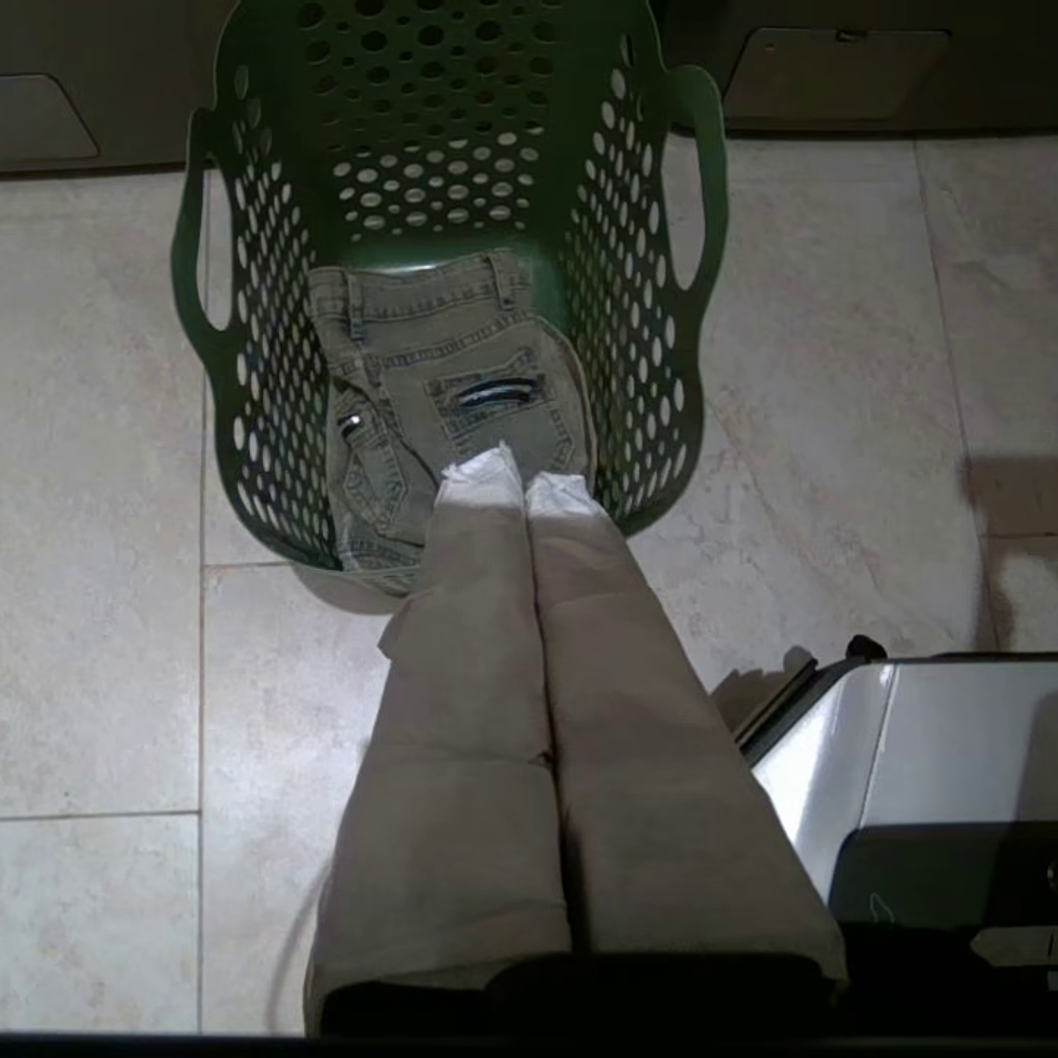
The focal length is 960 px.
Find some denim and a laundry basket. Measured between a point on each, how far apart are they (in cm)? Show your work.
Denim: pixel (456, 379), depth ≈ 77.0 cm
Laundry basket: pixel (429, 130), depth ≈ 72.4 cm
Offset across the image ≈ 18.3 cm
Depth offset = 77.0 − 72.4 = 4.6 cm
Total distance = √(offset across the image² + depth offset²) = √(18.3² + 4.6²) = 18.9 cm
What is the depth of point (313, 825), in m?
0.764
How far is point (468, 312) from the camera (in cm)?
79.4
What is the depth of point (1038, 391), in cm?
83.0
